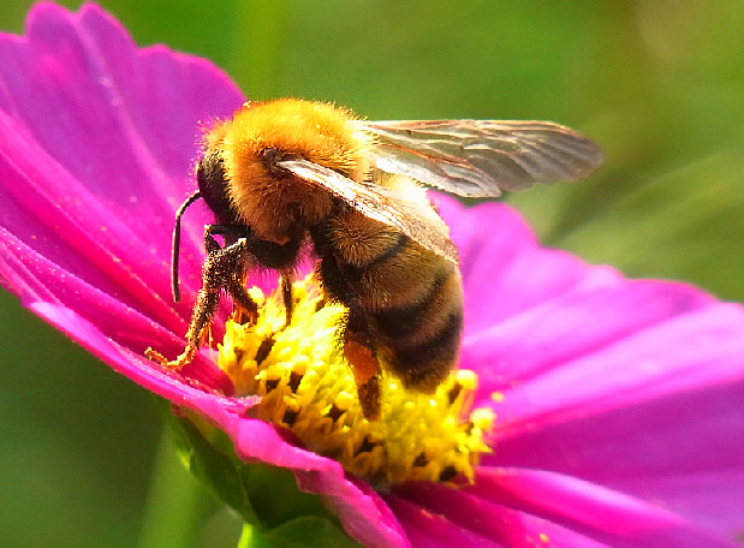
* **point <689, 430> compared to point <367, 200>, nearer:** point <367, 200>
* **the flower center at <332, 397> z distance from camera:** 9 centimeters
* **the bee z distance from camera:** 9 centimeters
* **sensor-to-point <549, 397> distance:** 11 centimeters
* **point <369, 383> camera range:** 9 centimeters
